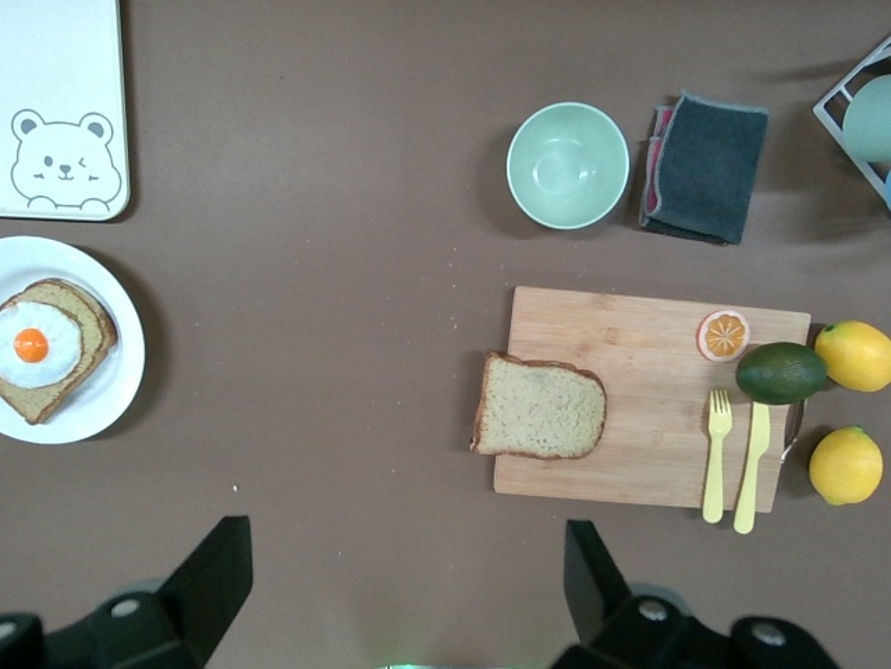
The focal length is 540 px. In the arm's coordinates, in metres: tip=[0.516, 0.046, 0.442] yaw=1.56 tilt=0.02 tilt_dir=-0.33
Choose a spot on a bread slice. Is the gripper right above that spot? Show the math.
Bread slice: pixel (543, 407)
Going straight down, the gripper lands at: (438, 335)
Offset right in the picture ≈ 0.115 m
Offset up in the picture ≈ -0.077 m
Picture right, in the arm's axes = (cos(yaw), sin(yaw)) = (cos(1.56), sin(1.56)) = (0.011, 1.000)
Picture up, in the arm's axes = (-sin(yaw), cos(yaw)) = (-1.000, 0.011)
Move = offset right × picture right + offset up × picture up = 0.115 × (0.011, 1.000) + (-0.077) × (-1.000, 0.011) = (0.078, 0.114) m
Goal = tip + move = (0.516, 0.046) + (0.078, 0.114) = (0.594, 0.160) m
Distance to move = √(0.078² + 0.114²) = 0.138 m
Lined up (within 0.02 m)? 0.138 ≥ 0.02, so no
